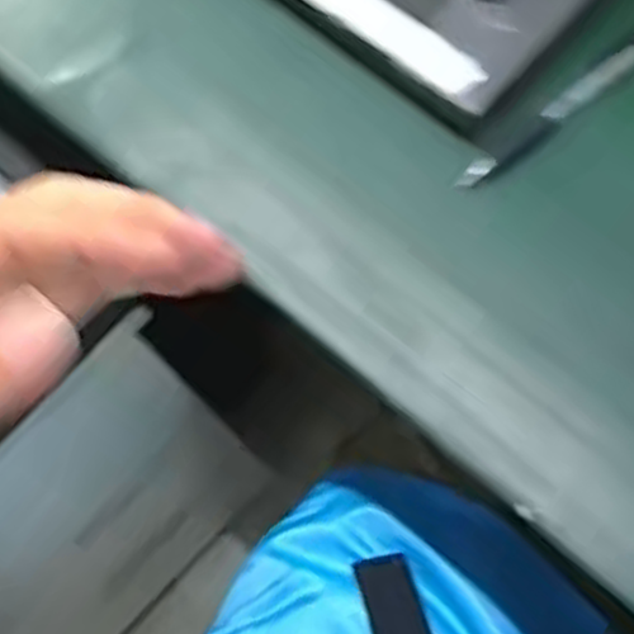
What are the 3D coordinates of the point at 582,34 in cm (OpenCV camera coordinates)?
(13.2, -14.0, 46.0)

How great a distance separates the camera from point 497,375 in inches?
16.48

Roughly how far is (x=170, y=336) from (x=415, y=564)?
313 millimetres

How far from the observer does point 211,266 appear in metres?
0.296

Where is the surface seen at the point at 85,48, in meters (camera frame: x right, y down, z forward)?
(-0.123, -0.144, 0.516)

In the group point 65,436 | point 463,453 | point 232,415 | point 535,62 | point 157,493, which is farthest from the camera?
point 232,415

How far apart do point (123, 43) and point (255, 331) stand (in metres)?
0.365

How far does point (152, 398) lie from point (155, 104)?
0.320m

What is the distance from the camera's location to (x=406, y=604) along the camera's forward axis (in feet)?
1.799

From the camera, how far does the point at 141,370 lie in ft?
2.437

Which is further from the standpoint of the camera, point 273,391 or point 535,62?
point 273,391

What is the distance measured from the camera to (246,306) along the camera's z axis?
81.3 cm

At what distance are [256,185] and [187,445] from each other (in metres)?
0.424

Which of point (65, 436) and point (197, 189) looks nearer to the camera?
point (197, 189)

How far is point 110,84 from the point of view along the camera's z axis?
50.9 centimetres

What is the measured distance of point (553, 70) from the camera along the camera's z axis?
457 millimetres

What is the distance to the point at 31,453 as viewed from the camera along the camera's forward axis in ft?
2.317

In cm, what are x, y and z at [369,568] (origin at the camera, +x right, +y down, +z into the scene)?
(3.0, 13.8, 55.6)

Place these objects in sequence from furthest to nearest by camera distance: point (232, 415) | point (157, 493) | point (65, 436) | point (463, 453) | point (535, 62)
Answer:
1. point (232, 415)
2. point (157, 493)
3. point (65, 436)
4. point (535, 62)
5. point (463, 453)

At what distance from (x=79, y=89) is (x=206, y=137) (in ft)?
0.265

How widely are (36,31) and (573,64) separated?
11.32 inches

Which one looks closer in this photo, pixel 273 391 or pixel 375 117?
pixel 375 117

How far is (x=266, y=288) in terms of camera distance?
1.405 ft
